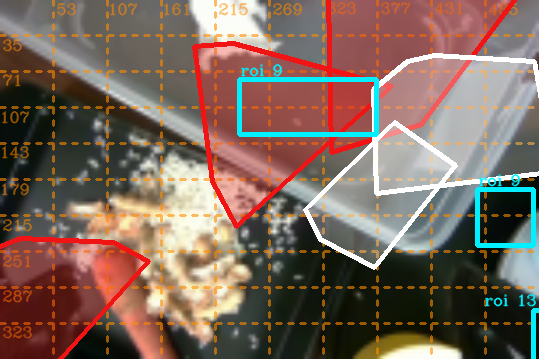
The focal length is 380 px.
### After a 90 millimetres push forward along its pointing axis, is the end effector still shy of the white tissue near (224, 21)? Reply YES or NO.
YES

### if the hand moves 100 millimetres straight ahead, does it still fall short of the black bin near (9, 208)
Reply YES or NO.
YES

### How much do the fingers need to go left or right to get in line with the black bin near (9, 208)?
The side offset from the fingertips to the black bin near (9, 208) works out to 204 millimetres to the left.

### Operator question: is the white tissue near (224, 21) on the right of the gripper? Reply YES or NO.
NO

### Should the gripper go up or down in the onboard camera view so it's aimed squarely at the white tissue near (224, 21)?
In the camera picture, the jaws need to travel toward the white tissue near (224, 21) by going up.

